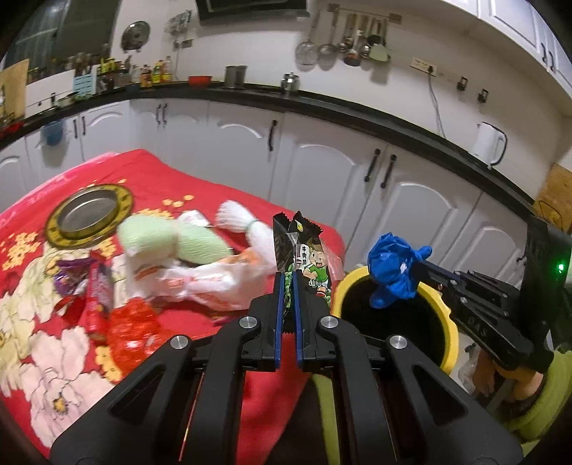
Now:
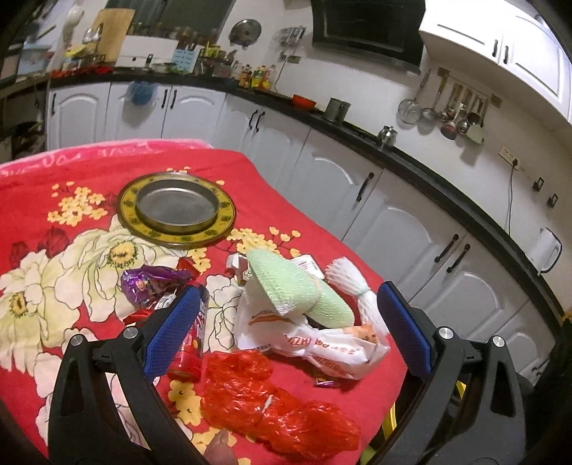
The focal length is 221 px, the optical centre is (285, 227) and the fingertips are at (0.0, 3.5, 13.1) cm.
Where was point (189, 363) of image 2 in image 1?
[97, 324]
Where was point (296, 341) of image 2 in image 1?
[172, 283]
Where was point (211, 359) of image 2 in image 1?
[111, 317]
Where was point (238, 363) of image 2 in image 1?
[124, 313]
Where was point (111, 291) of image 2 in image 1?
[50, 296]
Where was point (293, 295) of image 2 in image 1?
[138, 238]
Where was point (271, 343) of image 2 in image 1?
[155, 291]
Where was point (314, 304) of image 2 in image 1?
[173, 244]
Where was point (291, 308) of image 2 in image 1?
[138, 250]
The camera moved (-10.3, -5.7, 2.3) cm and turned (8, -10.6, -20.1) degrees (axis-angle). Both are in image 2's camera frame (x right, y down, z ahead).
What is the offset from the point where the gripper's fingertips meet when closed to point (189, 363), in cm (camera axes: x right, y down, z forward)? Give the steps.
Match in image 1: (97, 324)
Lens distortion: too large to triangulate
Depth: about 13.7 cm
Right of the camera: about -7.6 cm
Down from the camera: about 10.7 cm
From the fingertips = (right, down, depth) - fingertips = (-7.6, 10.7, 13.7) - (0.0, 3.5, 13.1) = (-7.6, 7.2, 0.6) cm
Between the fingers? no
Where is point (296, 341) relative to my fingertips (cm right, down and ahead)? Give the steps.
Match in image 1: (172, 283)
Lens distortion: too large to triangulate
Depth: about 18.2 cm
Right of the camera: about 1.0 cm
Down from the camera: about 10.4 cm
From the fingertips = (right, down, depth) - fingertips = (1.0, 10.4, 18.2) - (0.0, 3.5, 13.1) = (1.0, 6.9, 5.1) cm
Between the fingers? no
